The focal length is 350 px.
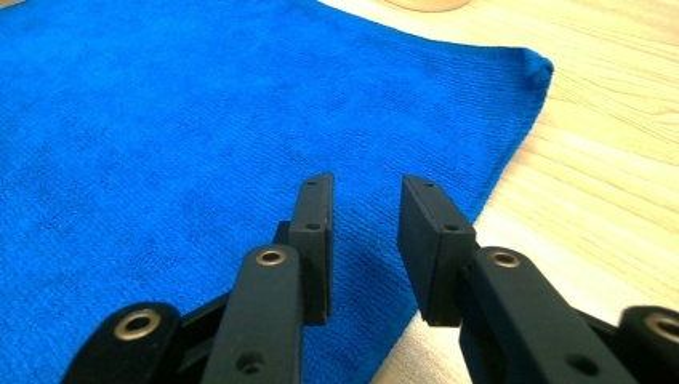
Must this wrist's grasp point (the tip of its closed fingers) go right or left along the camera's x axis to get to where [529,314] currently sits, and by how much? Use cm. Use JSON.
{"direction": "right", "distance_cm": 2.1}

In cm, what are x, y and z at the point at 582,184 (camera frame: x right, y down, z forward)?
(10.4, -0.3, 14.7)

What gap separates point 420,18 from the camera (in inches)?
8.63

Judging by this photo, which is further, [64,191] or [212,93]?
[212,93]

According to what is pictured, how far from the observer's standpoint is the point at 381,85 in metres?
0.185

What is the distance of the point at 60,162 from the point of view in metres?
0.167

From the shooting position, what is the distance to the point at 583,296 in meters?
0.120

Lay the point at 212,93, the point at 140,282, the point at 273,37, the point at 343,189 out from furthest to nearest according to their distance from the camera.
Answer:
the point at 273,37 → the point at 212,93 → the point at 343,189 → the point at 140,282

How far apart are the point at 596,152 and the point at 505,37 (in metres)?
0.092

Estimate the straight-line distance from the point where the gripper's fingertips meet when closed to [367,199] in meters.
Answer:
0.028

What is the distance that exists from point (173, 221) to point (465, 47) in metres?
0.169

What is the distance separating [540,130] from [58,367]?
0.205m

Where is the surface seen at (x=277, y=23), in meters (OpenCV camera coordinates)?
(-0.038, -0.106, 0.217)

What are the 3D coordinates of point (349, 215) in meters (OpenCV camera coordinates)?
(0.004, 0.009, 0.136)

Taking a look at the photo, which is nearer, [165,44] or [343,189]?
[343,189]

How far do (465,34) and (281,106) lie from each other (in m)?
0.121

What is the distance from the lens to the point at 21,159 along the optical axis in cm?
16.8

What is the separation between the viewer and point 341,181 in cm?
15.0

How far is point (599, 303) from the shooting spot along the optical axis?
11.9cm

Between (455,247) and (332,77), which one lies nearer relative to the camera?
(455,247)

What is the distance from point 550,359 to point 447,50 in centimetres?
17.6

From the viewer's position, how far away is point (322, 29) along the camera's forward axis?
8.32 inches

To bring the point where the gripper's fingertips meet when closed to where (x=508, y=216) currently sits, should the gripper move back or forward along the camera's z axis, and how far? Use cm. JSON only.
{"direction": "forward", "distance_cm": 2.6}

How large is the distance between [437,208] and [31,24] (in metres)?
0.290

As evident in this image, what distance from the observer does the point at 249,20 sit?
8.67 inches

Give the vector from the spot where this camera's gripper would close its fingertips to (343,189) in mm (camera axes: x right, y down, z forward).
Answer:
(-7, -7, 34)

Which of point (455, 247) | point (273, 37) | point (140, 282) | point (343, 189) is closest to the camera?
point (455, 247)
